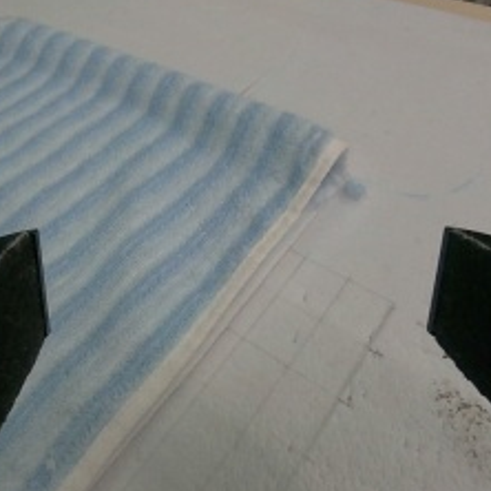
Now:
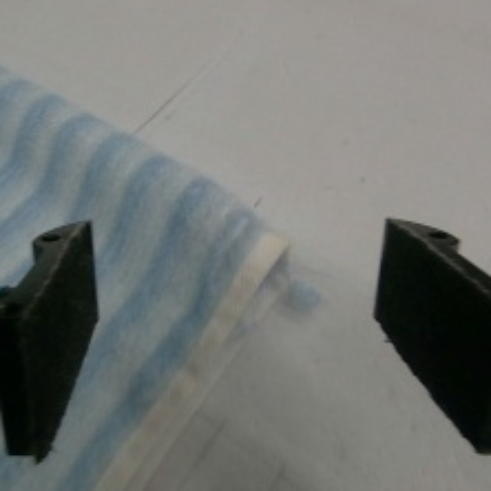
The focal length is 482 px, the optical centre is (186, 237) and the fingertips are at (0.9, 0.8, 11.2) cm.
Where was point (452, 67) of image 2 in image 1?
[443, 71]
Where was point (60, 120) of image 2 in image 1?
[186, 84]
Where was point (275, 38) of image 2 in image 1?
[320, 52]
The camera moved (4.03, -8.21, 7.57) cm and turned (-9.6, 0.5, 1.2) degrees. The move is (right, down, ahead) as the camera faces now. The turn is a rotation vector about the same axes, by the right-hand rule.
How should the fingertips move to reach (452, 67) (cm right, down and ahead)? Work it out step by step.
Same point in image 1: (443, 71)
Lens distortion: small
With the camera's turn undone = (443, 71) rotated by (9.6, -0.5, -1.2) degrees = (453, -31)
Parallax in y = -31 − 67 = -98 px
Pixels from centre = -31 − 237 = -268 px
Depth = (focal length × move down − pixels from centre × move ahead) / parallax = (482 × (-8.21) − (-268) × 7.57) / (-98) = (-3957.22 − (-2028.76)) / (-98) = -1928.46 / (-98) = 19.7 cm
Right of the camera = (x − centre x) × depth / focal length = (452 − 186) × 19.7 / 482 = 10.9 cm
Down from the camera = (y − centre y) × depth / focal length = (67 − 237) × 19.7 / 482 = -6.9 cm
From the fingertips = (right, down, depth) − fingertips = (10.9, -6.9, 19.7) − (0.9, 0.8, 11.2) = (10.0, -7.7, 8.5) cm
Between the fingers? no
